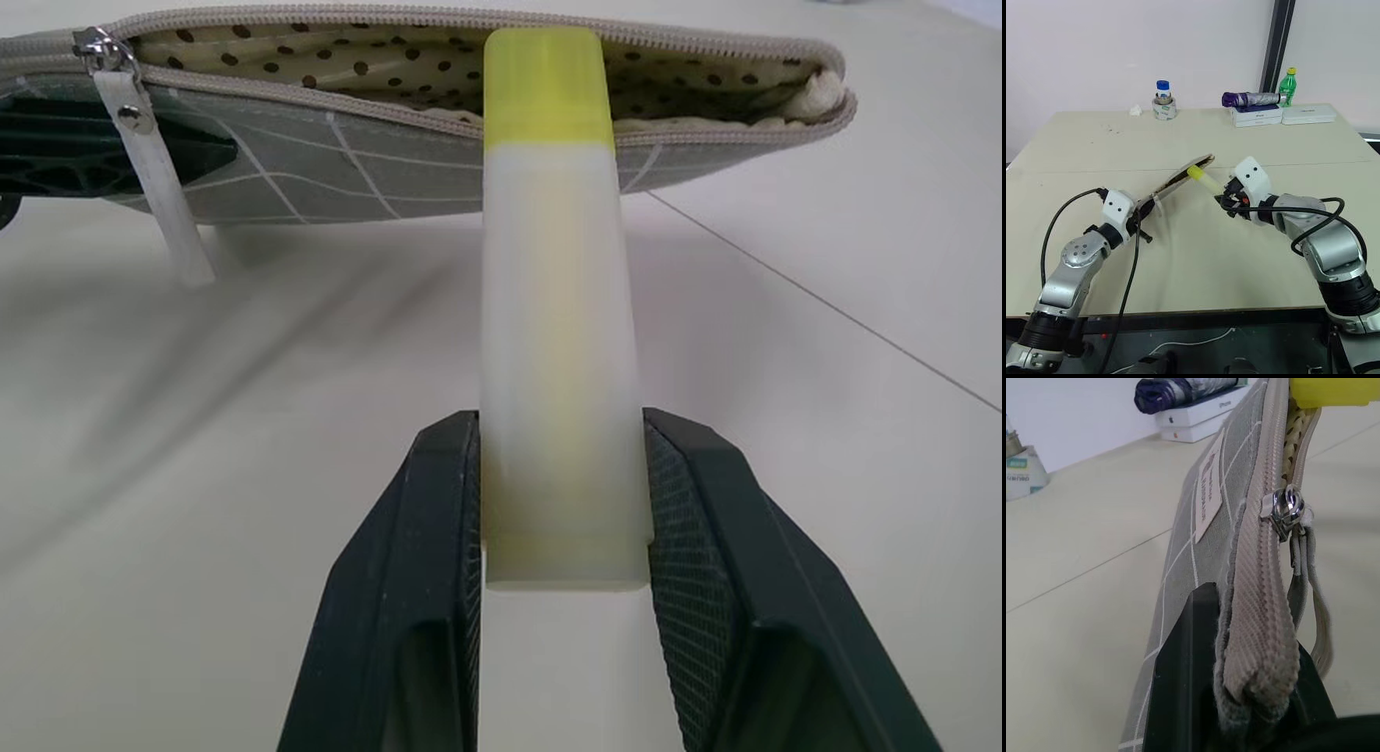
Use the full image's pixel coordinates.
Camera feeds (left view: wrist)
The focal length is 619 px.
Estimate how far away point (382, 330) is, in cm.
22.9
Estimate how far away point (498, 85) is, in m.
0.113
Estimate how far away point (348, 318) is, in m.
0.231
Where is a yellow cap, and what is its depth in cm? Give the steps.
Pixel: (545, 88)
Edges: (485, 91), (607, 88)
Size in the image = sqrt((607 - 485)^2 + (91 - 88)^2) = 122 px
Real size ≈ 2.3 cm
Depth = focal length * real size / size in the image = 619 * 2.3 / 122 = 11.7 cm
